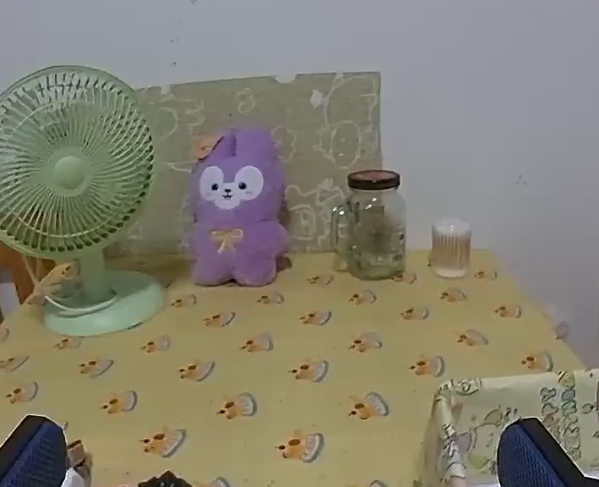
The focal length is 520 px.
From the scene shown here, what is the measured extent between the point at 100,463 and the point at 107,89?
0.376 m

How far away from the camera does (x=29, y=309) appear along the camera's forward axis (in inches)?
26.72

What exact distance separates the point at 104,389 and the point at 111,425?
6.5 centimetres

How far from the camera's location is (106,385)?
495 millimetres

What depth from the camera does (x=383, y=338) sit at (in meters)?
0.562

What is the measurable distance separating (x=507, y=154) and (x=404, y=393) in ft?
1.576

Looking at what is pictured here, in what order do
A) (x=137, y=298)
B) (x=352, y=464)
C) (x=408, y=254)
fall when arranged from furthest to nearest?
(x=408, y=254), (x=137, y=298), (x=352, y=464)

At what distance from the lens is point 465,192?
2.601ft

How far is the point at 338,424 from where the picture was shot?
16.71 inches

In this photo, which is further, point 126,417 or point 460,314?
point 460,314

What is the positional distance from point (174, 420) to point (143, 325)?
212 millimetres

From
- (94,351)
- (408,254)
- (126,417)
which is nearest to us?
(126,417)

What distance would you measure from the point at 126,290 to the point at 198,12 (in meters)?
0.418

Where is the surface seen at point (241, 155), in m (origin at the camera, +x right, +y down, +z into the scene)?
(-0.082, -0.126, 0.732)

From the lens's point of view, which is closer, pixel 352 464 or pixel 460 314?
pixel 352 464

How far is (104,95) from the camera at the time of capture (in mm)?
515

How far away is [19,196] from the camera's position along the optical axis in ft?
1.614

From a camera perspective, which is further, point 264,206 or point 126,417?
point 264,206

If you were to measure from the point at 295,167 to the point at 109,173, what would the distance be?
1.055 ft

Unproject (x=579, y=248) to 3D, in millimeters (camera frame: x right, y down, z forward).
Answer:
(489, 2, 818)

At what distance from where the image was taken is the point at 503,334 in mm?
547

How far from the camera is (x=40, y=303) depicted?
0.697 m

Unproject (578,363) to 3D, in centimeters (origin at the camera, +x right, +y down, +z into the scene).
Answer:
(29.3, 12.1, 47.9)
